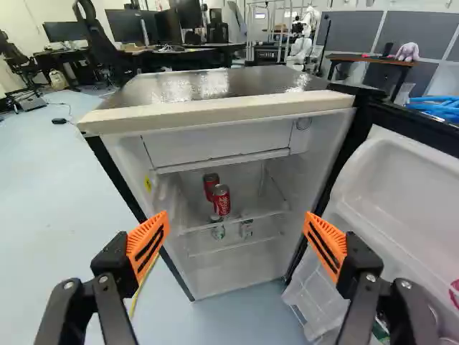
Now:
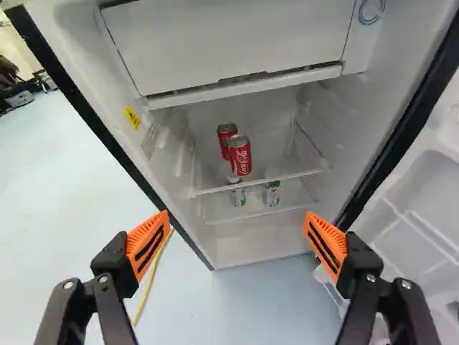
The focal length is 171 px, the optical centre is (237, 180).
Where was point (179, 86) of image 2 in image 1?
[182, 161]
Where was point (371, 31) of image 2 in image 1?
[305, 133]
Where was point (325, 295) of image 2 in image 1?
[293, 316]
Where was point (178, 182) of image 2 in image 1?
[171, 223]
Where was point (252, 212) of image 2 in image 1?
[230, 244]
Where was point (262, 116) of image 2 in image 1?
[238, 164]
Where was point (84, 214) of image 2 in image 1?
[59, 247]
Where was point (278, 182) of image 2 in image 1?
[252, 220]
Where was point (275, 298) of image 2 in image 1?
[250, 323]
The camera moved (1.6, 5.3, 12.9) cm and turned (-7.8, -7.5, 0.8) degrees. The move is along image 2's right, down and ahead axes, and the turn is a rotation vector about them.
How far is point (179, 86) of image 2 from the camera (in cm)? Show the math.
Match in image 1: (182, 161)
Lens distortion: small
Corrected for the turn = (182, 161) rotated by (7.8, 7.5, -0.8) degrees = (204, 139)
Disparity in y = 139 - 86 = 53 px
Pixels from centre = 139 - 180 = -41 px
Depth = (focal length * move down - pixels from centre * move ahead) / disparity = (171 * 5.3 - (-41) * 12.9) / 53 = (906.3 - (-528.9)) / 53 = 1435.2 / 53 = 27.1 cm
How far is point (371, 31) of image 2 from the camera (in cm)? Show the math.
Match in image 1: (305, 133)
Lens distortion: too large to triangulate
Depth ~ 25.0 cm
